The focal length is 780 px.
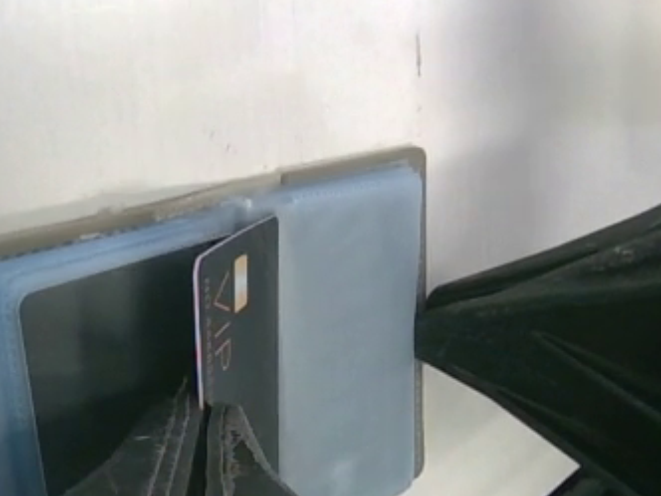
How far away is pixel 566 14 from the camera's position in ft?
0.919

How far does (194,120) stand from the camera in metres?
0.163

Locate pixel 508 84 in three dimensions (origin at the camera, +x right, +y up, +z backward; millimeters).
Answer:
(55, 50, -259)

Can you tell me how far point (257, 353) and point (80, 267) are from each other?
4.4 cm

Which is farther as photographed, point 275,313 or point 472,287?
point 472,287

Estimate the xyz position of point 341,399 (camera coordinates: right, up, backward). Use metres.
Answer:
(0.003, -0.039, -0.200)

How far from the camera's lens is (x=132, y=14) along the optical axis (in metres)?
0.149

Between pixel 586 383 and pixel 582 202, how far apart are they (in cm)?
12.3

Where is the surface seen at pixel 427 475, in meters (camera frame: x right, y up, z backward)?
(0.032, -0.075, -0.259)

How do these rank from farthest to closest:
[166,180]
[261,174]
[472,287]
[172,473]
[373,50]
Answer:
[472,287] > [373,50] > [261,174] > [166,180] > [172,473]

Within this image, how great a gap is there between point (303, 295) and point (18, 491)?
7.8 cm

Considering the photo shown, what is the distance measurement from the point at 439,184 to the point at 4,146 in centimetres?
13.7

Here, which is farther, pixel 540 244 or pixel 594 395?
pixel 540 244

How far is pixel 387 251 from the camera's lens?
206 mm

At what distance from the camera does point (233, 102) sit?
0.564 ft

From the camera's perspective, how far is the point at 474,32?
0.786 feet

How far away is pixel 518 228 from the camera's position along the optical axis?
27.9cm

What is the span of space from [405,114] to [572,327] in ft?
0.233

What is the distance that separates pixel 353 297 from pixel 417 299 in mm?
31

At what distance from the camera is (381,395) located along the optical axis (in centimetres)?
21.4

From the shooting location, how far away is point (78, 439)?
0.455 ft

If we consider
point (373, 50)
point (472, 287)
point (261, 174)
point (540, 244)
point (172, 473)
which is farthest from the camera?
point (540, 244)

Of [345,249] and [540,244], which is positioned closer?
[345,249]
